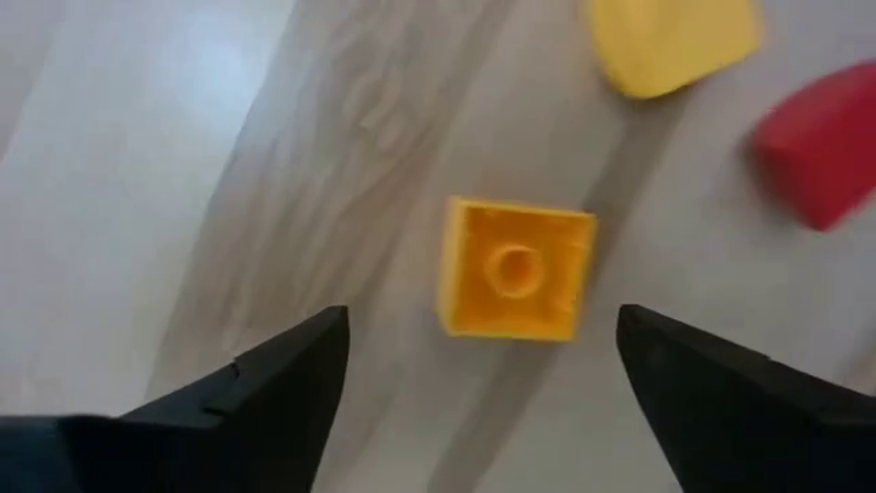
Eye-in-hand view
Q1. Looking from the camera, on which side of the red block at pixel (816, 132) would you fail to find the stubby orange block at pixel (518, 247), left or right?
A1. Right

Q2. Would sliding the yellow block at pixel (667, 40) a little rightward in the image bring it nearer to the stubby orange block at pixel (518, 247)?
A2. No

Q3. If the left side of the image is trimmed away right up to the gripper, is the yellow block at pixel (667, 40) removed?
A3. No

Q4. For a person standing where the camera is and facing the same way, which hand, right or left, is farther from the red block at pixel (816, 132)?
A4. Left

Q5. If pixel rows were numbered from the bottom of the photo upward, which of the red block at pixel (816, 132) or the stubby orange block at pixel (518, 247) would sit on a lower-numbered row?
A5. The stubby orange block

